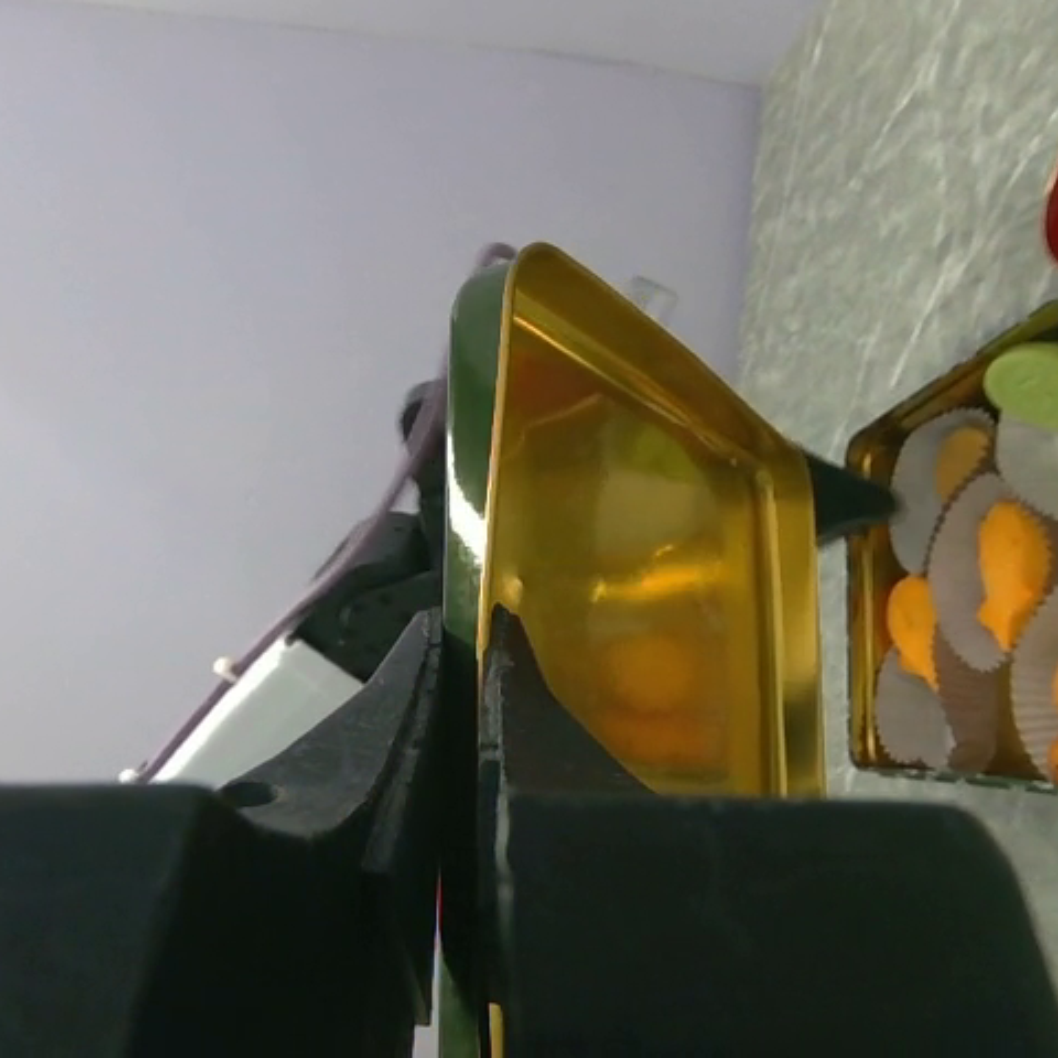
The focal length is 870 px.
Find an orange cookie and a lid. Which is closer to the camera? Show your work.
Orange cookie: at (1015, 549), depth: about 36.0 cm
Lid: at (631, 512), depth: about 19.9 cm
Comparison: 19.9 < 36.0
Closer to the camera: lid
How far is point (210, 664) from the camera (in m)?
0.83
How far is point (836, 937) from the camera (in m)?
0.03
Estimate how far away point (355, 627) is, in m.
0.41
